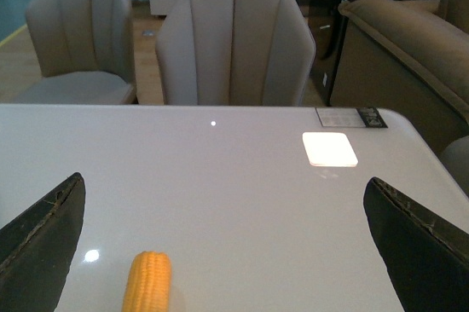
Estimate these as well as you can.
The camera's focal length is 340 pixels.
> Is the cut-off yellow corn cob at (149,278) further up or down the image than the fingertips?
Down
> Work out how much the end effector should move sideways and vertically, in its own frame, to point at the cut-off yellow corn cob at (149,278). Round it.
Left by 6 centimetres, down by 27 centimetres
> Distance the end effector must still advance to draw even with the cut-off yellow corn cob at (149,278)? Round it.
15 centimetres
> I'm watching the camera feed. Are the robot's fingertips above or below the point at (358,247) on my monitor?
Above
